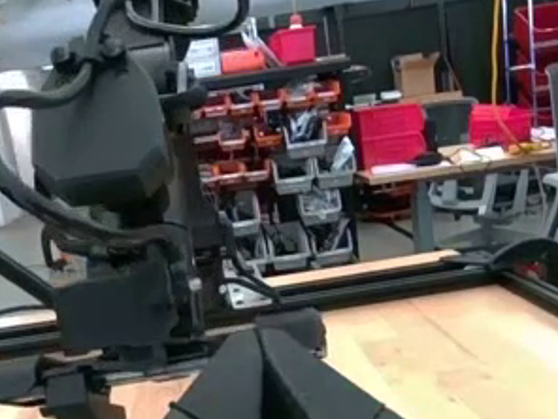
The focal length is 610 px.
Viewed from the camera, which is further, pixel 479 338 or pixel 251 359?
pixel 479 338

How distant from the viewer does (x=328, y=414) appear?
0.07m

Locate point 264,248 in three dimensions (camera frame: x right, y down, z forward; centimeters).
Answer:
(-6.7, 16.2, 252.3)

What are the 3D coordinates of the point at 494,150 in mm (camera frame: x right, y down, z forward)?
(848, -231, 2592)

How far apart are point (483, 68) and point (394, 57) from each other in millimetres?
651

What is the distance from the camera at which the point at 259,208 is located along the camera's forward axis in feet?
8.17

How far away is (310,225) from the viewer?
2492 millimetres

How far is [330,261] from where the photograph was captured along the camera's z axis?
248.4cm

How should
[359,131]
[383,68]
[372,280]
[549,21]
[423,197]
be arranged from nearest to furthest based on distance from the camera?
1. [372,280]
2. [359,131]
3. [423,197]
4. [549,21]
5. [383,68]

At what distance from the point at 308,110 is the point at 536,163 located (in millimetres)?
871

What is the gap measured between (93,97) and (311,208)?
219.2cm

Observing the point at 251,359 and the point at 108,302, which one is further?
the point at 108,302

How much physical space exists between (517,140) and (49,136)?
2.60m

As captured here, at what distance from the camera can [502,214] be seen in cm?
363.6

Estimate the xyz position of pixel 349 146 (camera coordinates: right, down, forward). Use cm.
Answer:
(26.2, -24.0, 243.8)

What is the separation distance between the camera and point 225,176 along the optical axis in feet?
7.83

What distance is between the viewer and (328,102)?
242.4 centimetres

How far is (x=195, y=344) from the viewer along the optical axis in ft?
1.03

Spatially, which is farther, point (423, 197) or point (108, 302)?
point (423, 197)

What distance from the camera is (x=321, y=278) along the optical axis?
0.82 meters

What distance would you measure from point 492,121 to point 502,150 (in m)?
0.18

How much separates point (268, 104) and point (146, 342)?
6.985ft

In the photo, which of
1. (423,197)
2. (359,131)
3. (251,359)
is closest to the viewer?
(251,359)
